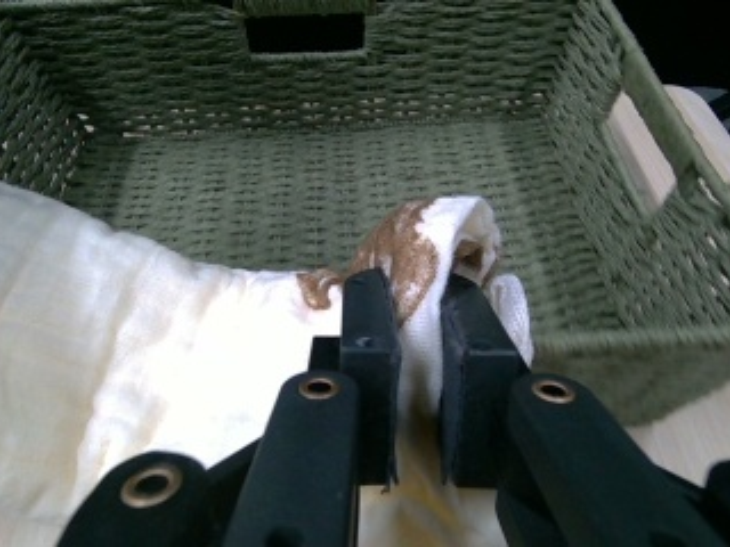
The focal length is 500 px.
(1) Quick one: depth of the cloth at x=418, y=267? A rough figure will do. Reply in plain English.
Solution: About 9 centimetres from the camera.
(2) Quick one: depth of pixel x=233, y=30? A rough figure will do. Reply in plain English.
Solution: About 33 centimetres from the camera.
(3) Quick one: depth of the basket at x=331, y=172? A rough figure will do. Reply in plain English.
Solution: About 38 centimetres from the camera.
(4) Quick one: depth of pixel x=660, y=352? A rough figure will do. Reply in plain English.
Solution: About 19 centimetres from the camera.
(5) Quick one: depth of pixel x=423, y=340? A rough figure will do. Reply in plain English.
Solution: About 9 centimetres from the camera.
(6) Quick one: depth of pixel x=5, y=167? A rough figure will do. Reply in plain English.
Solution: About 30 centimetres from the camera.
